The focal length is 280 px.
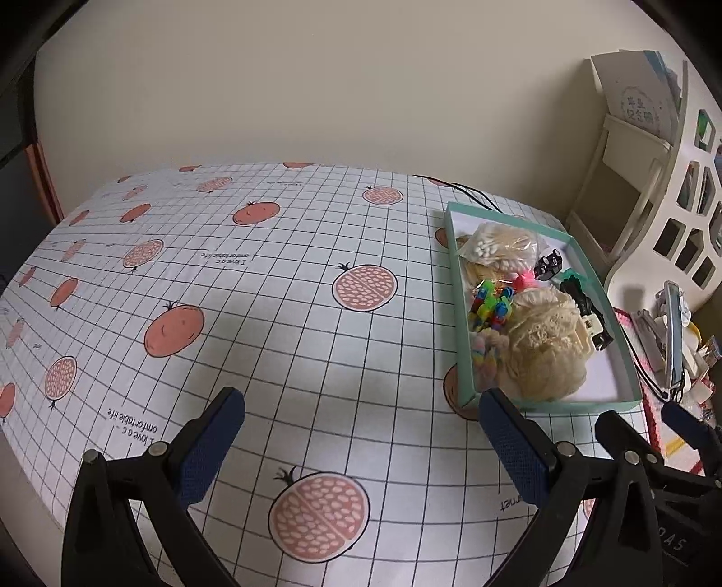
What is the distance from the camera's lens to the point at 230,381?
203 mm

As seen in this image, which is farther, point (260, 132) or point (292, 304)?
point (260, 132)

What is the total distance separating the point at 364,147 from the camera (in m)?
0.525

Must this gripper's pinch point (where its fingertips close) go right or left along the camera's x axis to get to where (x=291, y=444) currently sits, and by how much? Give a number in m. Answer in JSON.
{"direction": "left", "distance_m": 0.049}

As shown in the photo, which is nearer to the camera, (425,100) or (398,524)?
(398,524)

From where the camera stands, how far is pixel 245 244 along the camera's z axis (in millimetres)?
318

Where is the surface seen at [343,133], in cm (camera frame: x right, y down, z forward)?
(-3.6, -38.0, 50.6)

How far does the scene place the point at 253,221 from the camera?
0.355 meters

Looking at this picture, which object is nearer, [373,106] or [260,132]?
[373,106]

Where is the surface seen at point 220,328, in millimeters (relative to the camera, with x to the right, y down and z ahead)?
(-130, 17, 235)

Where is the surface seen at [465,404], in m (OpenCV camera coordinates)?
(0.080, 0.071, 0.191)

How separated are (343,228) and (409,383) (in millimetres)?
224

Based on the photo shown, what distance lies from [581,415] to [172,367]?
15.26 inches

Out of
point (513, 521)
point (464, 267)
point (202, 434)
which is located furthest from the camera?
point (464, 267)

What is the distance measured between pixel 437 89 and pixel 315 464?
2.022ft

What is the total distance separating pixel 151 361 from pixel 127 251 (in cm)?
23.7

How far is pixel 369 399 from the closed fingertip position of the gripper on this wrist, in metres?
0.081

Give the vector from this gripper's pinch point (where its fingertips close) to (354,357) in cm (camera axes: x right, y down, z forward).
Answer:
(-0.4, 0.4, 9.7)

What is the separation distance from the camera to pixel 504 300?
0.224 meters

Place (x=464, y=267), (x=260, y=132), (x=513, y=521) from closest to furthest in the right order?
(x=513, y=521) → (x=464, y=267) → (x=260, y=132)

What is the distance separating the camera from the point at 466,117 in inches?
16.97

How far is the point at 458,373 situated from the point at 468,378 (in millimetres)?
25

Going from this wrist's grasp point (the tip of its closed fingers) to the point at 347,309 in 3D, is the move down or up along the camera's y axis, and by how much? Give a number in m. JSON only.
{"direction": "up", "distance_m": 0.036}

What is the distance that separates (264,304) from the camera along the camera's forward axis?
0.258 metres

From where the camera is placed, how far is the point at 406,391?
210mm

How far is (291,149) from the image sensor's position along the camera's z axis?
545 mm

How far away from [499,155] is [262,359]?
0.592 metres
